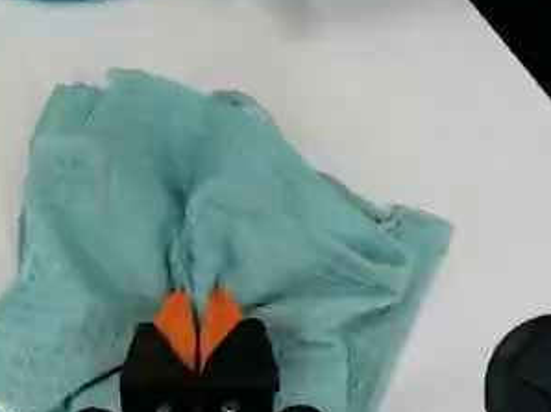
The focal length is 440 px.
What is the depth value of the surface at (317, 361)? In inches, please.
7.4 inches, roughly.
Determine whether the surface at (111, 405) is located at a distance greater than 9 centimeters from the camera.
Yes
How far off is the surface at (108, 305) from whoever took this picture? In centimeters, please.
Estimated at 17.8 centimeters.
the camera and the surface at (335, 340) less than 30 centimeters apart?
Yes
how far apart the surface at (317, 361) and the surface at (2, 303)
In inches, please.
Around 5.4 inches.
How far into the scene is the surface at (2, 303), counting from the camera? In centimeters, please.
It's 17.3 centimeters away.
